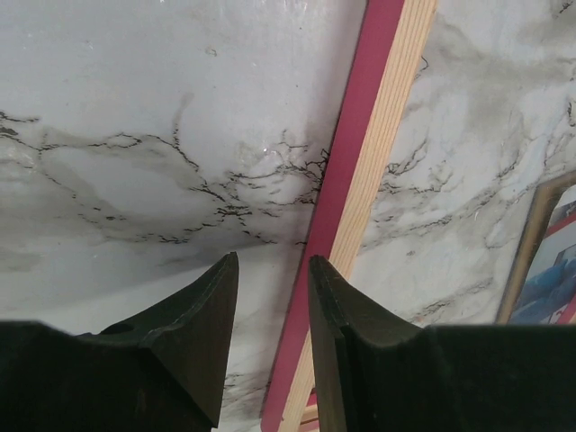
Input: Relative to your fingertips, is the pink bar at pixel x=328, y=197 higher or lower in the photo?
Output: In the photo, the pink bar at pixel x=328, y=197 appears higher than the fingertips.
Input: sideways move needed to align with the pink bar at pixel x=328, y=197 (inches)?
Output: Close to 0.9 inches to the right.
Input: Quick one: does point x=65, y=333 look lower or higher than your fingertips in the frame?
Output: Point x=65, y=333 is lower in the frame.
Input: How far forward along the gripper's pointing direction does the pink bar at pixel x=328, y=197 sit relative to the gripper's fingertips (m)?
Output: Approx. 0.026 meters.
